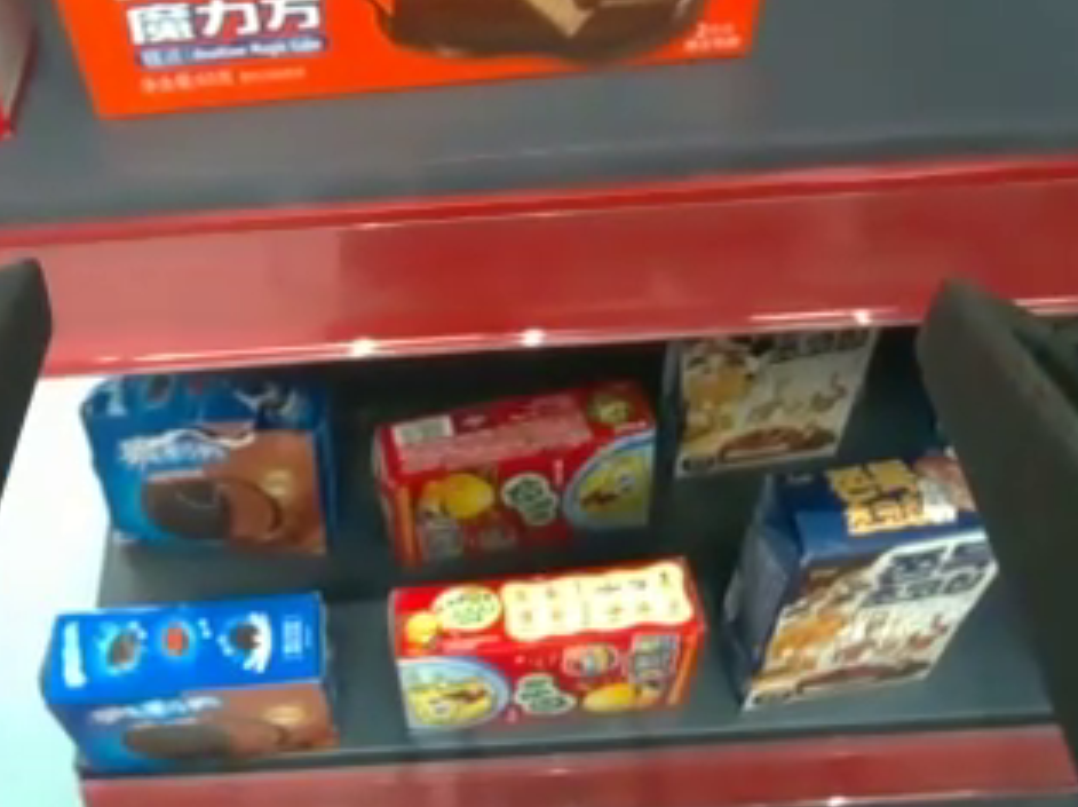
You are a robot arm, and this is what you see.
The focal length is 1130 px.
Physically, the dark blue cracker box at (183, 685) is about 5.0in in length.
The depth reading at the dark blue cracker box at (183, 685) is 19.8in.
